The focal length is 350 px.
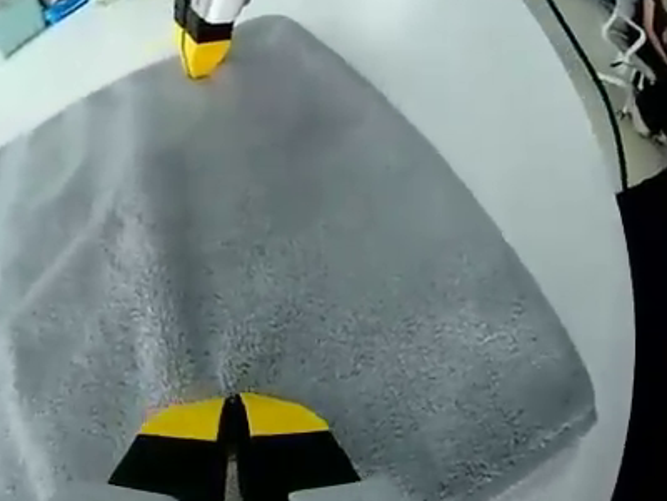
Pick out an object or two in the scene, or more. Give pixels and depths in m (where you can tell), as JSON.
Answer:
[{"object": "grey towel", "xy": [247, 232], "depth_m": 0.149}, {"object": "seated person", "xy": [659, 40]}, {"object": "round white table", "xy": [462, 15], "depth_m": 0.304}]

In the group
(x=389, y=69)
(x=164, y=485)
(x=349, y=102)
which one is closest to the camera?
(x=164, y=485)

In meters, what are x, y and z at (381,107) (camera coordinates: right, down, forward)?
(0.031, -0.083, 0.198)

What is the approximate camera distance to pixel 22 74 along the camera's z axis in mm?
308

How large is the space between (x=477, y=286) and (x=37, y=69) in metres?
0.55

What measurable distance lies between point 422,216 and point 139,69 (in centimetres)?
25.3

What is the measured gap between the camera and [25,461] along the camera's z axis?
8.8 cm

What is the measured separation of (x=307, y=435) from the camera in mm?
86

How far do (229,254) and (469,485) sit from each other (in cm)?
13.4

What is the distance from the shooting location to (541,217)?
0.544 ft

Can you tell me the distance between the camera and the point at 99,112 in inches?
8.07

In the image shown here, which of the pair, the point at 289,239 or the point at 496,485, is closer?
the point at 496,485

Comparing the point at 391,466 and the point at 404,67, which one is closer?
the point at 391,466

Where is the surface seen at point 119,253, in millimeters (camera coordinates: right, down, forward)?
(-97, 2, 141)

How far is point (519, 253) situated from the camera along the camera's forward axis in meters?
0.15

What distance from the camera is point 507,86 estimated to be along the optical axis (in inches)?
9.02

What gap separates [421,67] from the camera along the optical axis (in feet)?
0.77

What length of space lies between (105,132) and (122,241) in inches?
4.04
